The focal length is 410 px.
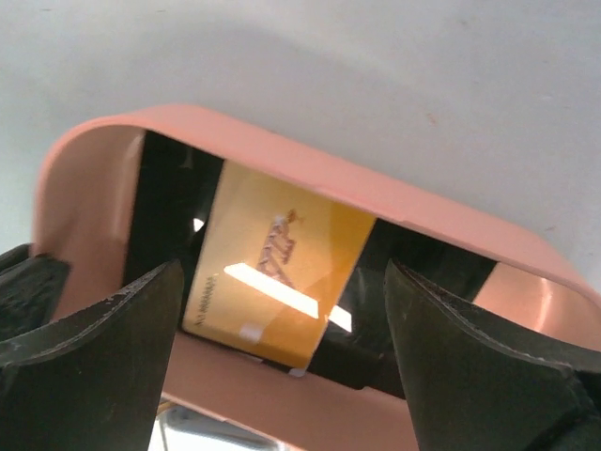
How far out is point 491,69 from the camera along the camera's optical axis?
131 millimetres

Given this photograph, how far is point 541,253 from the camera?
5.11 inches

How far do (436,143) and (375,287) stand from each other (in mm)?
57

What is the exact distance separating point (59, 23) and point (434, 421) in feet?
0.59

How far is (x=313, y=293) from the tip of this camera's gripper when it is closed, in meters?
0.02

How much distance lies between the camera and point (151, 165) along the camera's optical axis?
149mm

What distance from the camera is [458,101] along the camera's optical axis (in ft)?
0.45

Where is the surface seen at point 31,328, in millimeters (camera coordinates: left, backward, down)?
(93, -135, 36)

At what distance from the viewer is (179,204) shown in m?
0.15

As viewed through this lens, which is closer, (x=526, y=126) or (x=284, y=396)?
(x=526, y=126)

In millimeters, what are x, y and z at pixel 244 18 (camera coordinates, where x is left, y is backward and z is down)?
(19, -136, -70)

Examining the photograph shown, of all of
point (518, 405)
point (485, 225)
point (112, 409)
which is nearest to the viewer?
point (518, 405)

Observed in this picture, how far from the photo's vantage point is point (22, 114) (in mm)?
163

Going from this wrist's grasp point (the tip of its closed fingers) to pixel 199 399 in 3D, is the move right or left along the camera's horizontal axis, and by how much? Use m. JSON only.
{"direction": "left", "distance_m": 0.031}

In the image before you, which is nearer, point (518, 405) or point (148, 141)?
point (518, 405)

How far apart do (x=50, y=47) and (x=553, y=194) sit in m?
0.19

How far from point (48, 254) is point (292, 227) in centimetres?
8.6

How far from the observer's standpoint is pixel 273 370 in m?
0.17

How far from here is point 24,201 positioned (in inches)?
7.07

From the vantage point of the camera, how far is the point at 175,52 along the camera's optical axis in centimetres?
14.4

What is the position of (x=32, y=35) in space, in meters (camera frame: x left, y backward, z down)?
(0.102, -0.149, -0.073)

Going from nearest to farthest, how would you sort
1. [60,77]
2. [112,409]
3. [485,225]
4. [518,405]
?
[518,405]
[112,409]
[485,225]
[60,77]

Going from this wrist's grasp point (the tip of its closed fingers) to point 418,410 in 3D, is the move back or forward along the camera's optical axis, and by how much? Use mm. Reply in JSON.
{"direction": "back", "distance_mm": 35}

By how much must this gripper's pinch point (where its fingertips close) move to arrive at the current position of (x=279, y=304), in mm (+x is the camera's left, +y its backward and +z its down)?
(1, -8, 14)

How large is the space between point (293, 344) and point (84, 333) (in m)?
0.10

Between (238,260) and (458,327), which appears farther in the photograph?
(238,260)
